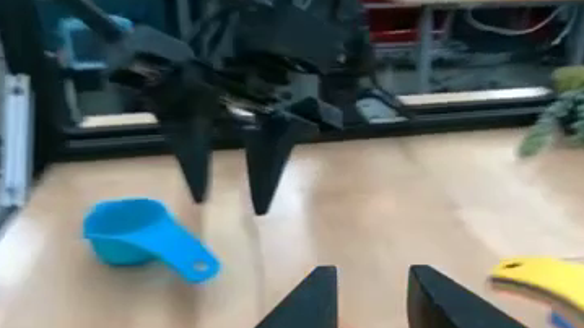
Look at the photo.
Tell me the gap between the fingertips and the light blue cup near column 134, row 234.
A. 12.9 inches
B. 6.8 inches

A. 12.9 inches

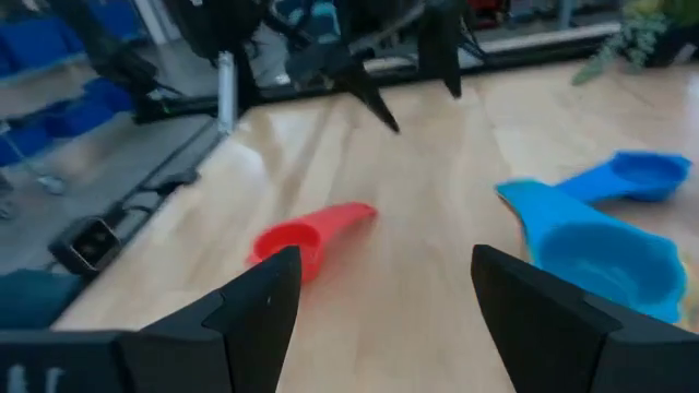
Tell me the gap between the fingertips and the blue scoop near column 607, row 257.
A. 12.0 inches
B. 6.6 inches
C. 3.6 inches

B. 6.6 inches

